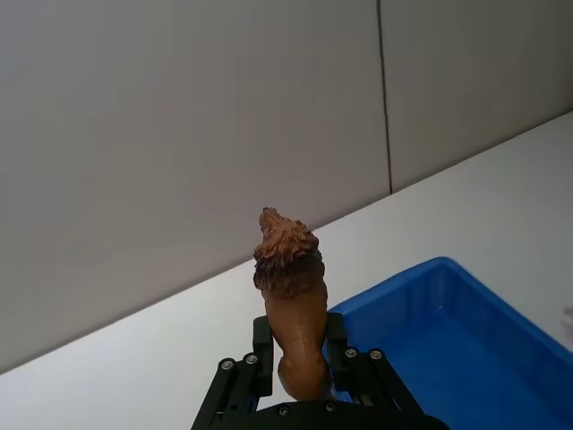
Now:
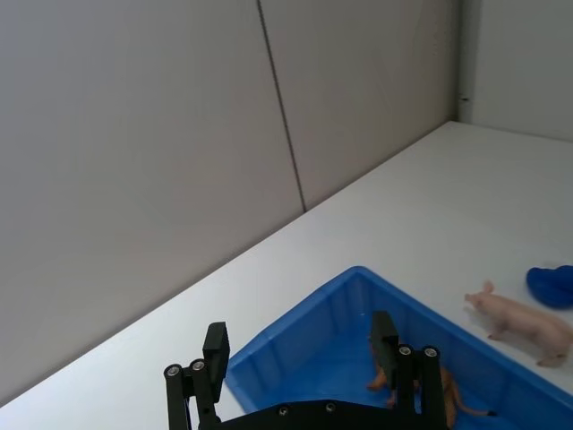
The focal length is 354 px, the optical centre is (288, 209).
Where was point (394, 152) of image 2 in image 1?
[498, 140]
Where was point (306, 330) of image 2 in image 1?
[381, 312]
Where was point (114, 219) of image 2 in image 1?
[210, 179]
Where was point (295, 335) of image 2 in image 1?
[369, 315]
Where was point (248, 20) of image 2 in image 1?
out of view
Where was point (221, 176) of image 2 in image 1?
[311, 149]
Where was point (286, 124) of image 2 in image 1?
[383, 101]
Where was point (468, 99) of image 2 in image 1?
out of view
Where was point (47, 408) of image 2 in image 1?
[142, 335]
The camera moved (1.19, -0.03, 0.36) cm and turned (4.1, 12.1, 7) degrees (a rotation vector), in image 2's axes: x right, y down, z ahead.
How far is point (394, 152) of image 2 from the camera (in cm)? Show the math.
Match in image 1: (498, 140)
Lens distortion: small
Without the rotation = (498, 140) rotated by (-4.1, -12.1, -7) degrees = (398, 153)
Shift in x = 398 - 394 = 4 px, too small to triangulate
Estimated depth ≈ 70.8 cm
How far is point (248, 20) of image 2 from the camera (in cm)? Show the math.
Match in image 1: out of view, so can't triangulate
Estimated depth ≈ 42.7 cm
